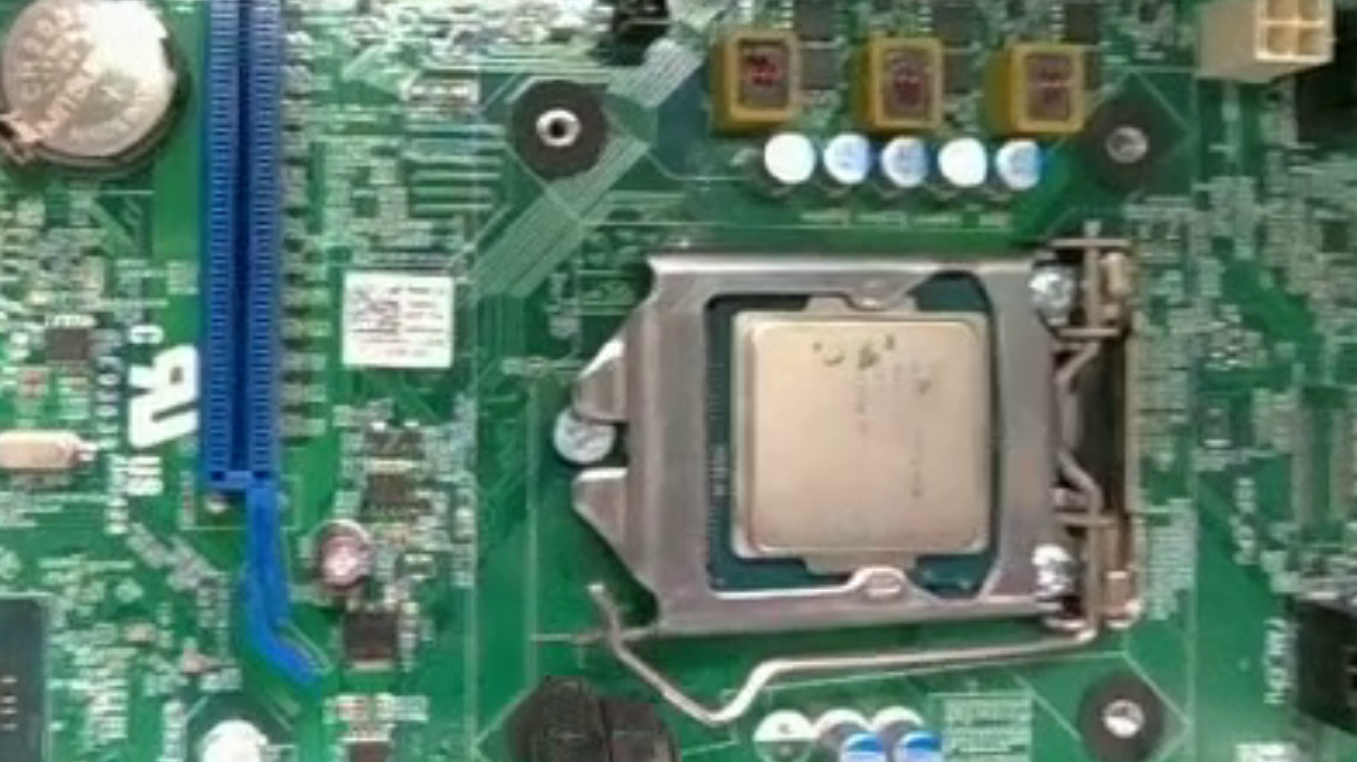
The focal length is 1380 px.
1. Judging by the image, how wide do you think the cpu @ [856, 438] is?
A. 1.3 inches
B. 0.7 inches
A. 1.3 inches
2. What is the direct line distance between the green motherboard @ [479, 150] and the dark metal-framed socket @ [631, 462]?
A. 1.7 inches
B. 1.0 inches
A. 1.7 inches
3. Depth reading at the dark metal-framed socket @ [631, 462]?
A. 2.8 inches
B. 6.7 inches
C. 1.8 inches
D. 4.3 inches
B. 6.7 inches
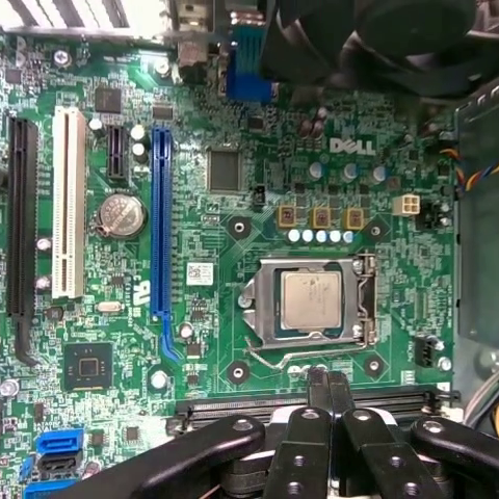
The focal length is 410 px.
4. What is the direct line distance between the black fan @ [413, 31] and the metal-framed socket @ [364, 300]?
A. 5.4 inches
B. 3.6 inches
A. 5.4 inches
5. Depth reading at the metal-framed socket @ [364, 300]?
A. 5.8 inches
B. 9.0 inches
B. 9.0 inches
